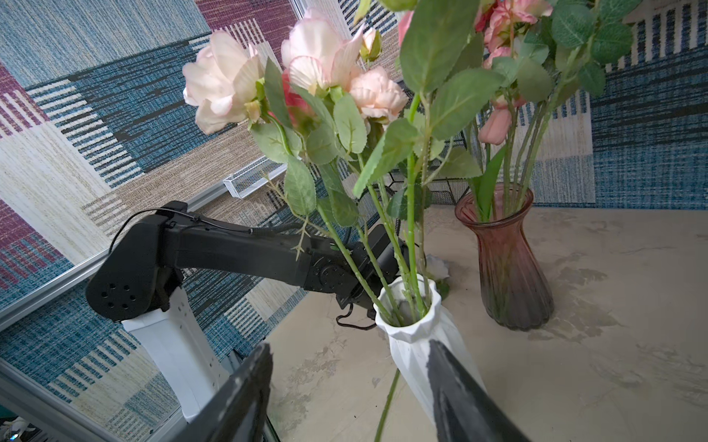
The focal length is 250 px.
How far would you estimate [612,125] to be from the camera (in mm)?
472

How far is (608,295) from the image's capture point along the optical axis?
0.391m

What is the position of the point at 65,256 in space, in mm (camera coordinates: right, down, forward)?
(-603, 77, 527)

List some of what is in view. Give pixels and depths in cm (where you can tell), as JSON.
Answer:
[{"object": "white ribbed vase", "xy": [417, 345], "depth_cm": 23.7}, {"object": "dark red glass vase", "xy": [506, 260]}]

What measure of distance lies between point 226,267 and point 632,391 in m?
0.513

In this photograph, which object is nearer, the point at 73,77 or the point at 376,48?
the point at 376,48

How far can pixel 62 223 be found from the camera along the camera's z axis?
52.1cm

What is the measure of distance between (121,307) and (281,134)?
0.258 metres

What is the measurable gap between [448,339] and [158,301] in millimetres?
334

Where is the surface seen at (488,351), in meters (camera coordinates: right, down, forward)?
(0.227, 0.205, 0.407)

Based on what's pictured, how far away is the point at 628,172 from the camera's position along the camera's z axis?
0.491m

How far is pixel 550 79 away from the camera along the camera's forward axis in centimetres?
28.5

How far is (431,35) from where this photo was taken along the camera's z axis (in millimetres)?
121

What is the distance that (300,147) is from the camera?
0.784 ft

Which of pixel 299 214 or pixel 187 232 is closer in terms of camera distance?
pixel 299 214

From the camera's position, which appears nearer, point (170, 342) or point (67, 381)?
point (170, 342)

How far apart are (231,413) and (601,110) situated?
0.693m

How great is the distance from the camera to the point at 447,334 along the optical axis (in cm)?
24.1
